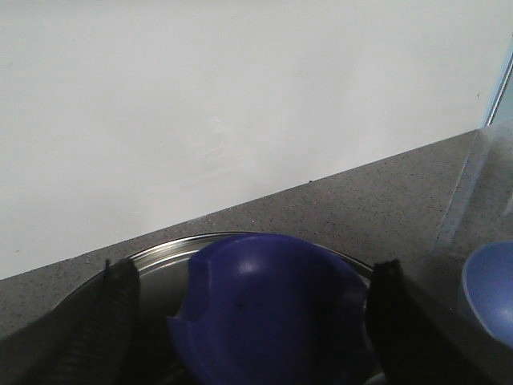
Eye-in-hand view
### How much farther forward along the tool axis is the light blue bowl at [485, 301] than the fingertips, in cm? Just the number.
16.5

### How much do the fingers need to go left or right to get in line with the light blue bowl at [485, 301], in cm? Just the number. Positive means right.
18.6

